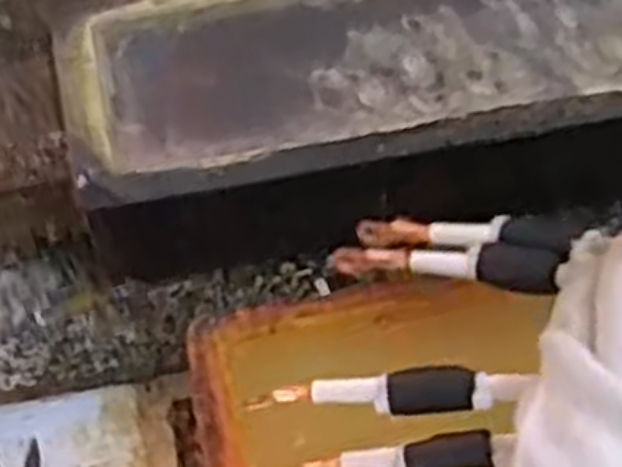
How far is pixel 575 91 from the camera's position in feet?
1.866

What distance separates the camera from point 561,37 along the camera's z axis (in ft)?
1.929

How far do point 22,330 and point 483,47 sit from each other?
27.6cm

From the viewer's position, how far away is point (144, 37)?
58.8 cm

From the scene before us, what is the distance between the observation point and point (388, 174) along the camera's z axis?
1.835 feet

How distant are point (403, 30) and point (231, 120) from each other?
0.103 m

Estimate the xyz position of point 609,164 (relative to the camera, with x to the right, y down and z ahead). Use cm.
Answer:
(15.0, -3.4, 58.1)

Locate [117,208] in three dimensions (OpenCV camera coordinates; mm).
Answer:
(-91, -12, 530)

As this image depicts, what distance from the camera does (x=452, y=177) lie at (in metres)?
0.564

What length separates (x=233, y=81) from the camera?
22.51 inches

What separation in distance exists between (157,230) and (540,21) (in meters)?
0.226

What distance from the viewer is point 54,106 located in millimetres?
573

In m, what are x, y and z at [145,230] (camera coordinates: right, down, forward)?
(-0.080, -0.001, 0.542)

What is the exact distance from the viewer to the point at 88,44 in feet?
1.911

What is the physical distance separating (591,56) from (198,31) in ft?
0.658

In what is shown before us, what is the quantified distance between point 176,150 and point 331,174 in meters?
0.077

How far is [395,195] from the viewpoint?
568 millimetres

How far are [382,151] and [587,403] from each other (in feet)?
0.704
